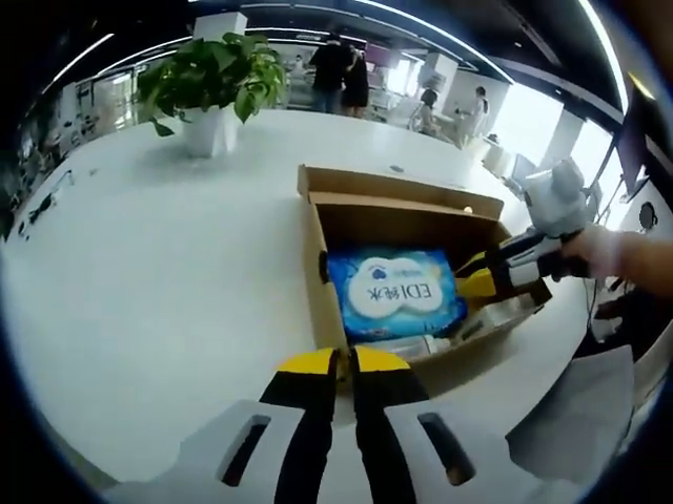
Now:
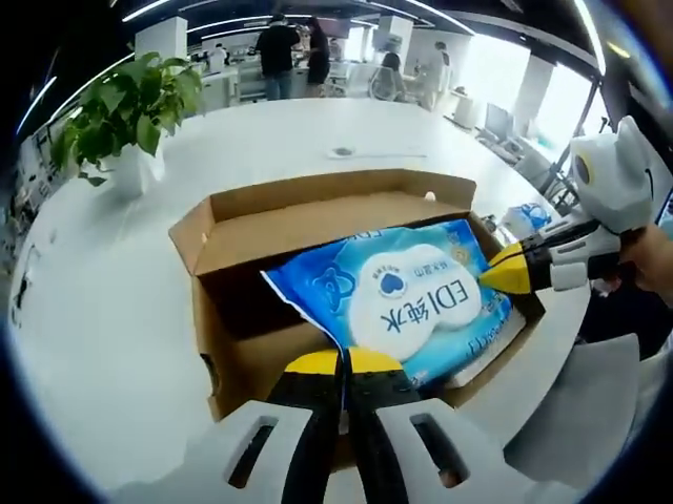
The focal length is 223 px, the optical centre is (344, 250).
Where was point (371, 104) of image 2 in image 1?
[416, 136]
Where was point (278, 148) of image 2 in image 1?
[341, 153]
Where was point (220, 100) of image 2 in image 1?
hidden
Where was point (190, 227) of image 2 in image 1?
[304, 174]
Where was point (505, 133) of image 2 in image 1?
hidden
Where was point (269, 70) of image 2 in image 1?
[320, 86]
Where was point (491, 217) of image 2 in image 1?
hidden
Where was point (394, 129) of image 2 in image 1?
[436, 161]
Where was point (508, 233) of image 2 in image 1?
hidden
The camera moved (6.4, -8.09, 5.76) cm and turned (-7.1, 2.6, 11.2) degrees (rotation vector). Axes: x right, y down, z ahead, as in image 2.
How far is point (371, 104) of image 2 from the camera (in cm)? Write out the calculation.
In image 1: (416, 136)
Lens distortion: too large to triangulate
Estimated depth ≈ 83.5 cm
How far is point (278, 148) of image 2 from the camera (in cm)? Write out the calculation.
In image 1: (341, 153)
Lens distortion: too large to triangulate
Estimated depth ≈ 45.4 cm
